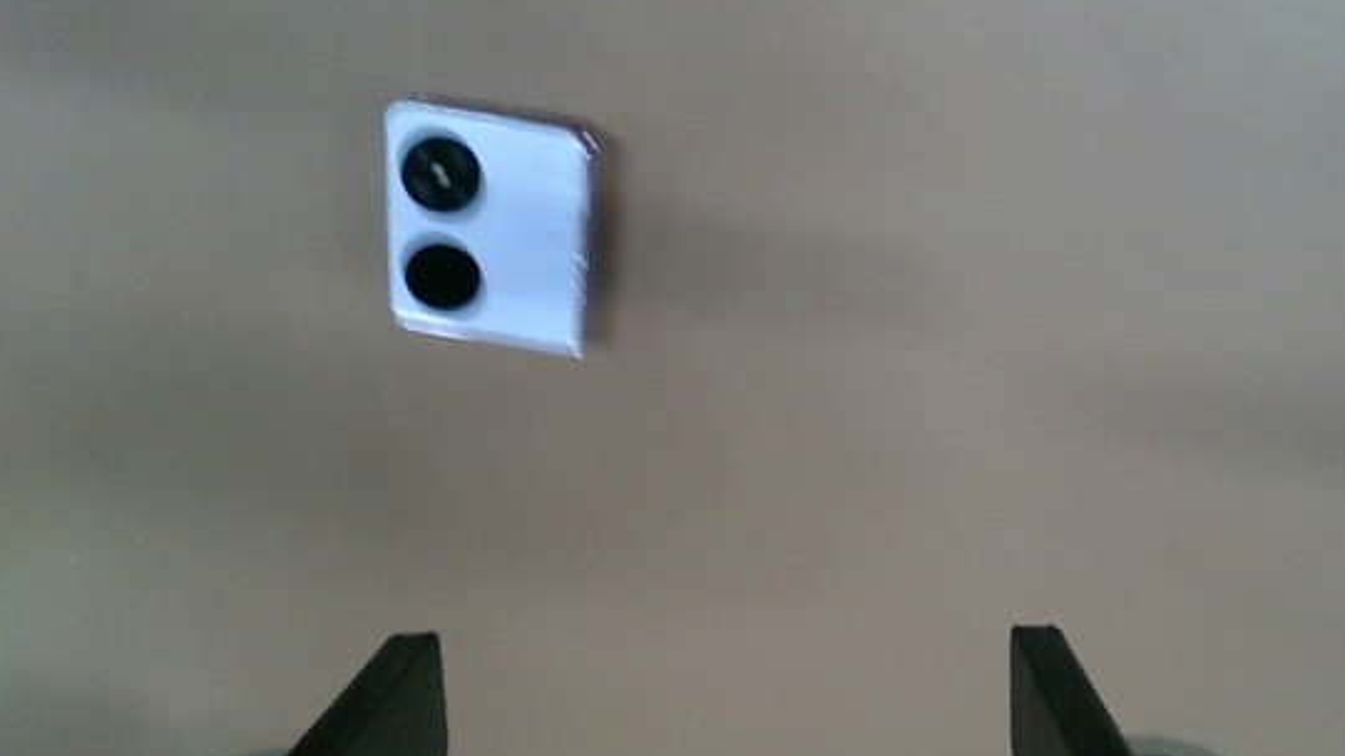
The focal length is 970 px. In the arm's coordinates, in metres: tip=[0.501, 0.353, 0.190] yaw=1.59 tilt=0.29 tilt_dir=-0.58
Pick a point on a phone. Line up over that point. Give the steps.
Phone: at (495, 225)
Where the gripper would land: (843, 281)
Gap right in the image: about -0.118 m
Gap up in the image: about 0.022 m
Image right, in the arm's axes = (cos(yaw), sin(yaw)) = (cos(1.59), sin(1.59)) = (-0.019, 1.000)
Image up, in the arm's axes = (-sin(yaw), cos(yaw)) = (-1.000, -0.019)
Move = gap right * image right + gap up * image up = -0.118 * (-0.019, 1.000) + 0.022 * (-1.000, -0.019) = (-0.020, -0.118) m
Target = tip + move = (0.501, 0.353) + (-0.020, -0.118) = (0.481, 0.235) m
Distance to move = sqrt((-0.020)^2 + (-0.118)^2) = 0.120 m
Lined up before the move (within 0.02 m)? 0.120 >= 0.02, so no
